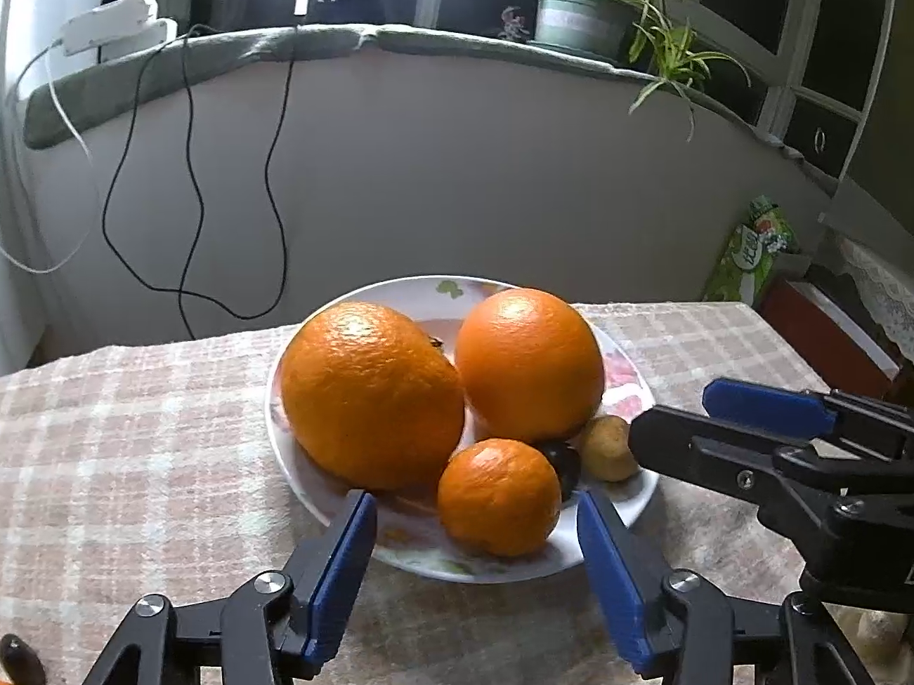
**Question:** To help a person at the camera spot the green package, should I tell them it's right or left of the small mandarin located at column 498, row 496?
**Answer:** right

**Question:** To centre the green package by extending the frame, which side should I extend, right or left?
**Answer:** right

